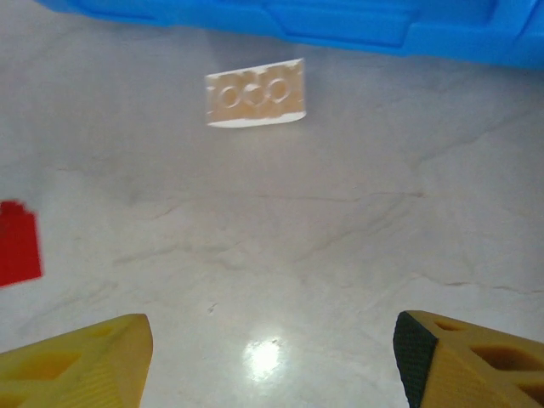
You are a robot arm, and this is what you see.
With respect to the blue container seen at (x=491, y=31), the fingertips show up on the left side of the frame.
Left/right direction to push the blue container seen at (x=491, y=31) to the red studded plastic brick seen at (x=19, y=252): left.
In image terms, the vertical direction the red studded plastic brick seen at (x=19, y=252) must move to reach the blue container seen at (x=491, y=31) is up.
